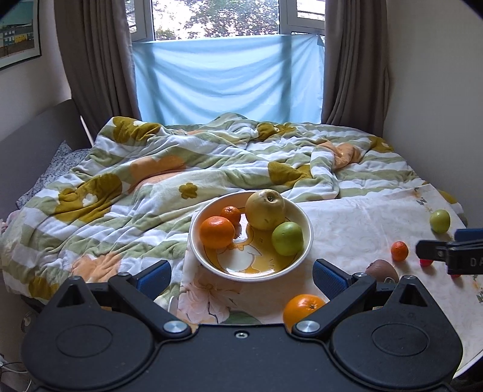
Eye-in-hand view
the small orange fruit at pixel x=217, y=230 / the green fruit at pixel x=287, y=237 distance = 106mm
required jaw opening for the green fruit at pixel x=287, y=237 = 47mm
the small orange fruit at pixel x=217, y=230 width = 56mm
depth of the bowl at pixel x=250, y=259 = 346mm
